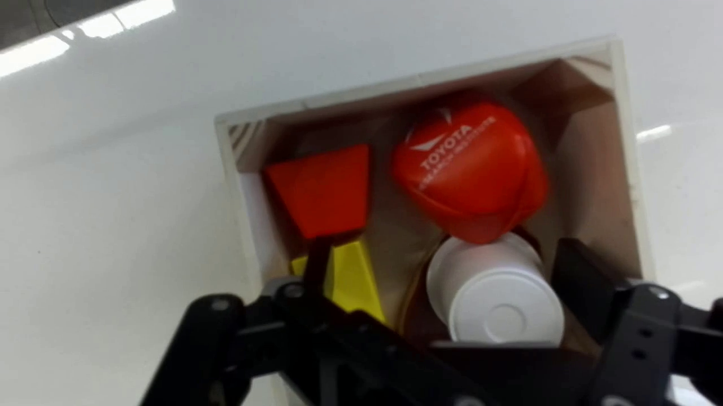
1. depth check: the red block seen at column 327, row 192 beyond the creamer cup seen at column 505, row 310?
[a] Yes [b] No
a
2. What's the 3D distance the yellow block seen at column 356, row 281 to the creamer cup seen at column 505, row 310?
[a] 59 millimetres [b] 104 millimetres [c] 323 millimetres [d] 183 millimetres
a
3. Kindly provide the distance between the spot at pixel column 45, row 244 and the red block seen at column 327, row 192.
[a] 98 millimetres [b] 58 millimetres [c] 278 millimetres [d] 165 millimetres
d
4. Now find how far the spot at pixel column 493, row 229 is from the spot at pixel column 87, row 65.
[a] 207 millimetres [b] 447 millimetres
a
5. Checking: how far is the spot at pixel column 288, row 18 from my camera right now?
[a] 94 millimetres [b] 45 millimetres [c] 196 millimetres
c
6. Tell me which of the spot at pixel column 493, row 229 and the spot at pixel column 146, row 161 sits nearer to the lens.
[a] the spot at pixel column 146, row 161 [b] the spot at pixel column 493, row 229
b
